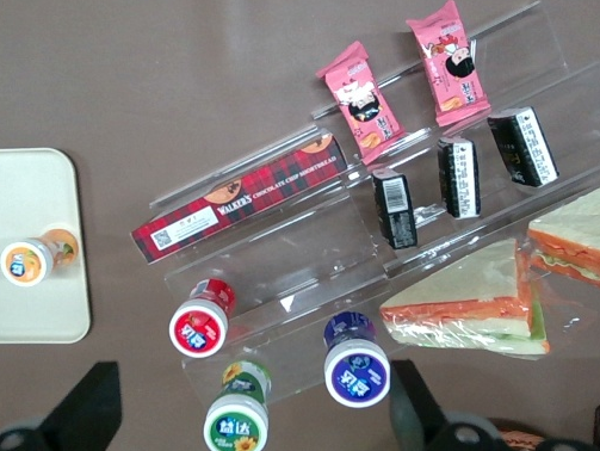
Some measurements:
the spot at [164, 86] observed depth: 56 centimetres
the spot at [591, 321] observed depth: 62 centimetres
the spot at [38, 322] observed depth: 63 centimetres
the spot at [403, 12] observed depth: 54 centimetres
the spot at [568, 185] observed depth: 58 centimetres
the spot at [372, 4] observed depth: 54 centimetres
